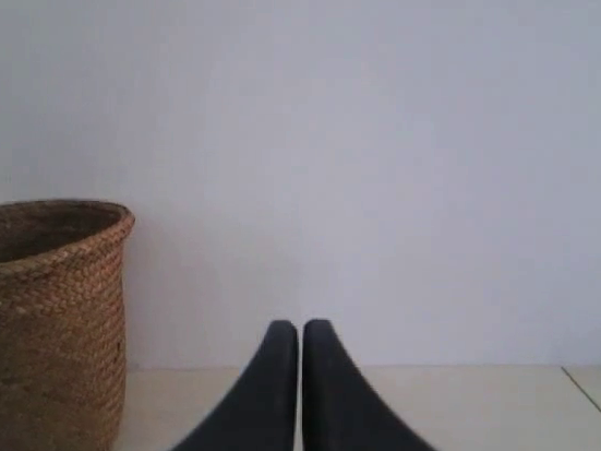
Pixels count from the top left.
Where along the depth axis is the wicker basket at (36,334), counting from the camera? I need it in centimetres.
approx. 51.0 centimetres
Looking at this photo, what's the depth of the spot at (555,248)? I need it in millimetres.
approx. 701 millimetres
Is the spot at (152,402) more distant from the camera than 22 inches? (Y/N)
Y
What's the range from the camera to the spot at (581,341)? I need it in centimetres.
approx. 74.5 centimetres
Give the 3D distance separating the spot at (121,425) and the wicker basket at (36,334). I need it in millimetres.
approx. 196 millimetres
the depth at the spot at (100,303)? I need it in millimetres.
approx. 561 millimetres
